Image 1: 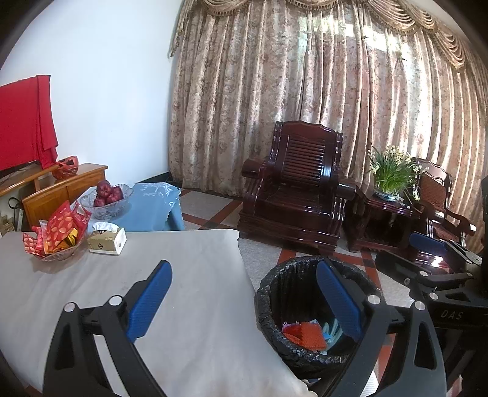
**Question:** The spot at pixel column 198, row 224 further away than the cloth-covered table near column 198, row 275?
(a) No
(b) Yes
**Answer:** (b)

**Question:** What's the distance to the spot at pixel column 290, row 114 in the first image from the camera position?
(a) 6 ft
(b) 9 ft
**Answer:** (a)

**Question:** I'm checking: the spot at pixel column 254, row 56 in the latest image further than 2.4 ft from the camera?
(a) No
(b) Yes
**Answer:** (b)

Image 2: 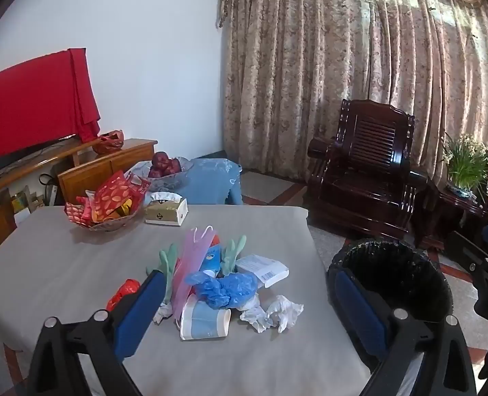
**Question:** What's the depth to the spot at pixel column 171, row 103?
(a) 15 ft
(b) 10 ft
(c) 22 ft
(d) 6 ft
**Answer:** (d)

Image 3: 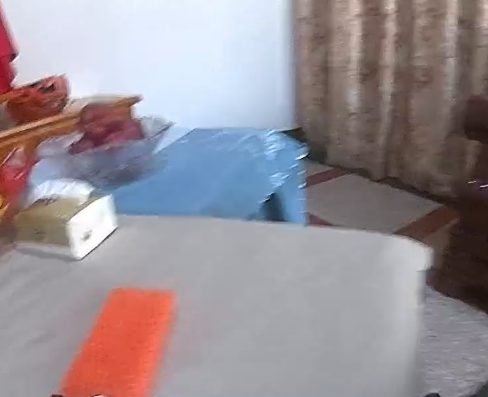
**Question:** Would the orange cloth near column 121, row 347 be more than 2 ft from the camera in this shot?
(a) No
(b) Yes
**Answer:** (a)

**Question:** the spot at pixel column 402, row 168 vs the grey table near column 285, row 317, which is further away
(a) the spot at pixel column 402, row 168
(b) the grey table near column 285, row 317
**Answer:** (a)

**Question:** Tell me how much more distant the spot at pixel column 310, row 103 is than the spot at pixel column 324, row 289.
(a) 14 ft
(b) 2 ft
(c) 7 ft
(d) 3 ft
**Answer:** (c)

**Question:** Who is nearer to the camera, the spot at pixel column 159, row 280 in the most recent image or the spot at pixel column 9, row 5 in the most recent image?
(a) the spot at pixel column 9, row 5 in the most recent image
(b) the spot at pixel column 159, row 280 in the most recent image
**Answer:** (b)

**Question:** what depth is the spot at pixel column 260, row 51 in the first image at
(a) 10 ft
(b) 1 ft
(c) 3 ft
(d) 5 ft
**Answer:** (d)

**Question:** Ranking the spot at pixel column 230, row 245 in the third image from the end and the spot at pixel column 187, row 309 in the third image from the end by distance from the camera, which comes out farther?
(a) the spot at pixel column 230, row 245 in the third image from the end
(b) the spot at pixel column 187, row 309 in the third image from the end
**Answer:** (a)

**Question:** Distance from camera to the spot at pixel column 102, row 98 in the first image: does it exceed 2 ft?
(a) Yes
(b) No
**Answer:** (a)

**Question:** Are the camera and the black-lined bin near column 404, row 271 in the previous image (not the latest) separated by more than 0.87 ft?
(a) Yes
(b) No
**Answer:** (a)

